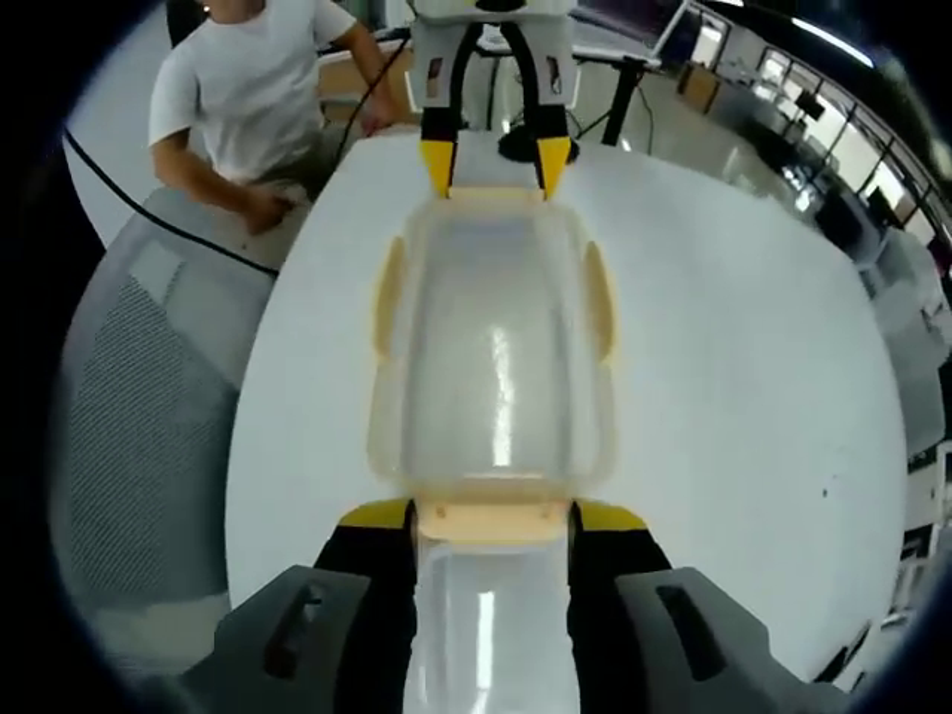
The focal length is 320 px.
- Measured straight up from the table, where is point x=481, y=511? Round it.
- 8 cm.
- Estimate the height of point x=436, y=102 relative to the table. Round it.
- 14 cm.
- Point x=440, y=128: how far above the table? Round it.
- 12 cm.
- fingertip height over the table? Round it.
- 6 cm.
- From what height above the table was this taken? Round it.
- 20 cm.
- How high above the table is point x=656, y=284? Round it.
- 0 cm.
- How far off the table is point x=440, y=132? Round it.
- 12 cm.
